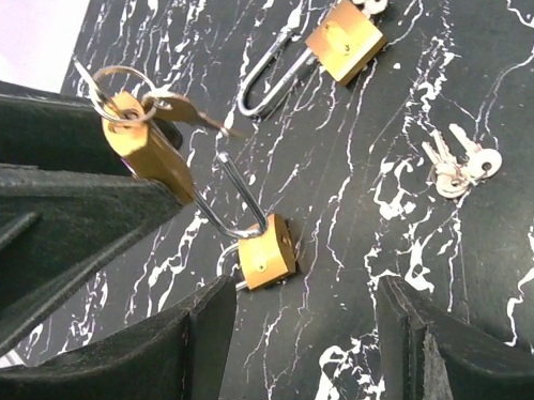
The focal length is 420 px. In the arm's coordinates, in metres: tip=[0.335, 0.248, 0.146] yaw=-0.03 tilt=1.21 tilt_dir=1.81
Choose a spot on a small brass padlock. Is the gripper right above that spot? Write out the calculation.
Small brass padlock: pixel (345, 43)
Going straight down, the gripper lands at: (434, 305)
Offset right in the picture ≈ -0.046 m
Offset up in the picture ≈ 0.189 m
Picture right, in the arm's axes = (cos(yaw), sin(yaw)) = (cos(-0.03), sin(-0.03)) = (1.000, -0.030)
Picture up, in the arm's axes = (-sin(yaw), cos(yaw)) = (0.030, 1.000)
Move = offset right × picture right + offset up × picture up = -0.046 × (1.000, -0.030) + 0.189 × (0.030, 1.000) = (-0.040, 0.190) m
Target = tip + move = (0.335, 0.248) + (-0.040, 0.190) = (0.295, 0.438) m
Distance to move = √((-0.040)² + 0.190²) = 0.194 m
Lined up (within 0.02 m)? 0.194 ≥ 0.02, so no
